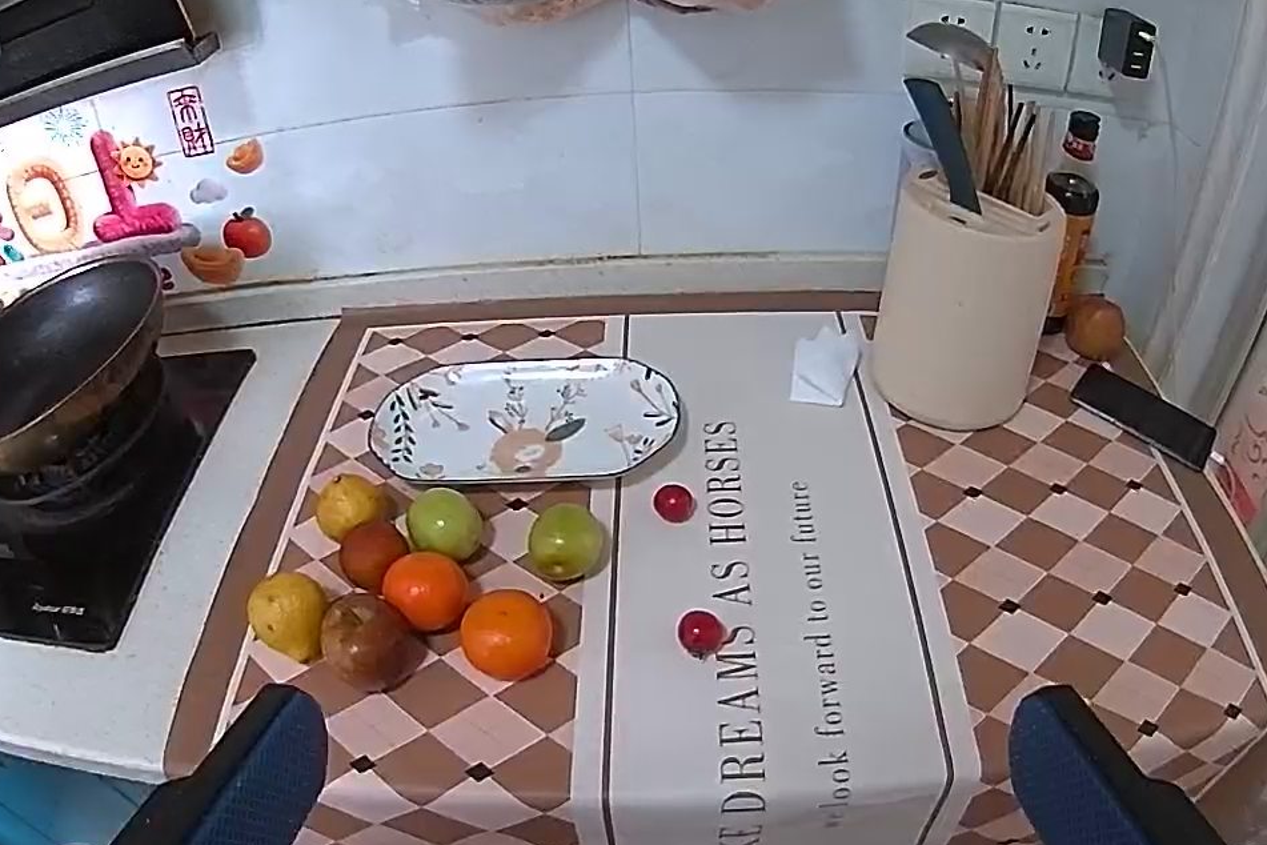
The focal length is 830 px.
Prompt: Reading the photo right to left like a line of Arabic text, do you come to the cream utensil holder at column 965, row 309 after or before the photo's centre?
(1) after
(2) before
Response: 2

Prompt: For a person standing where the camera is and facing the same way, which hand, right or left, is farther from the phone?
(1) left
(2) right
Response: 1

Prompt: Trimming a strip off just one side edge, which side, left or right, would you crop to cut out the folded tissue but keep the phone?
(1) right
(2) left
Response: 2

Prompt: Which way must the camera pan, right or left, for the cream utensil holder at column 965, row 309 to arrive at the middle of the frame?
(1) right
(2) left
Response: 1

